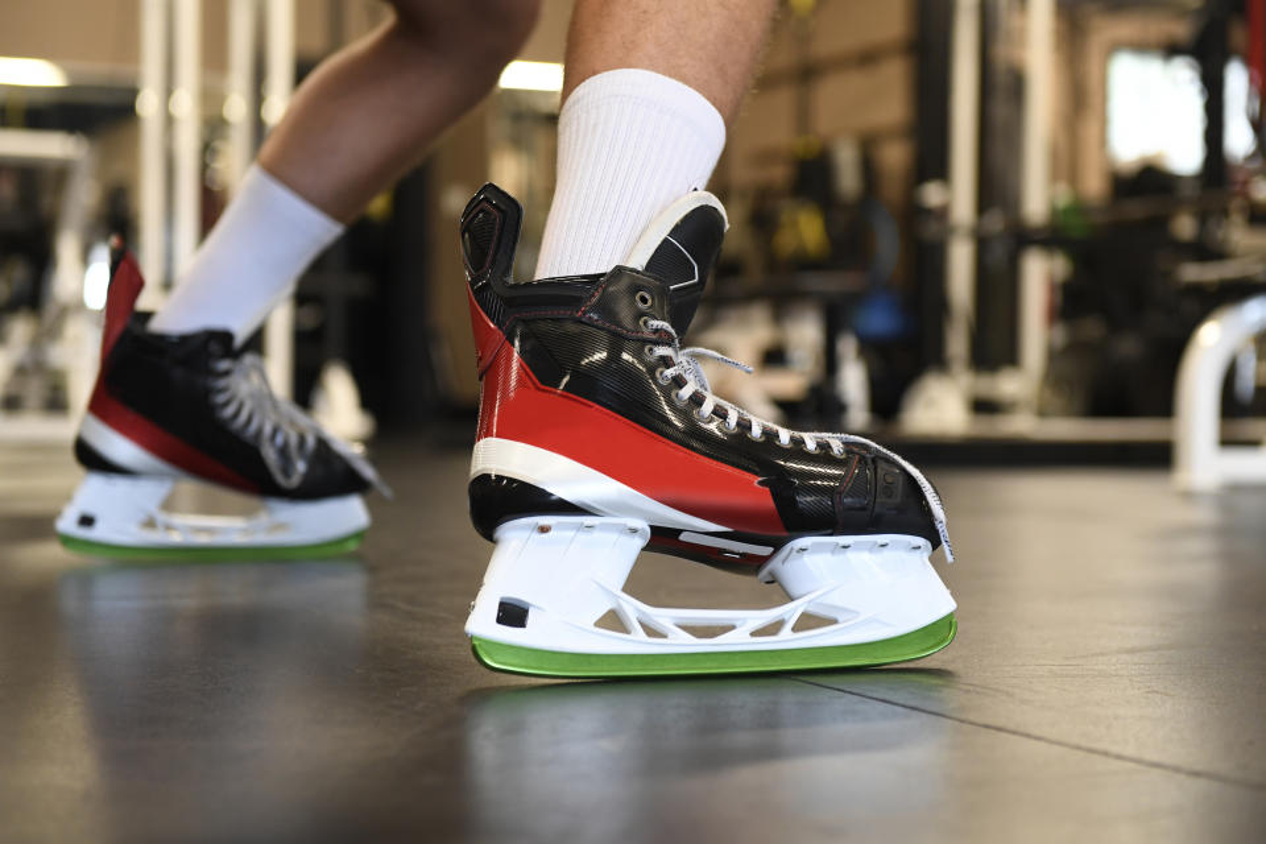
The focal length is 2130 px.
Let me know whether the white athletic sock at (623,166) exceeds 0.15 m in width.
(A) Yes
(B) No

B

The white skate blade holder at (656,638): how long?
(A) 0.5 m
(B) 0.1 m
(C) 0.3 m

C

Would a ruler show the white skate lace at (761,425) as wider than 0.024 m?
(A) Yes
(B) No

B

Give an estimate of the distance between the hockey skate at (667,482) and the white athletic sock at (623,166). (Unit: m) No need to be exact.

0.2 m

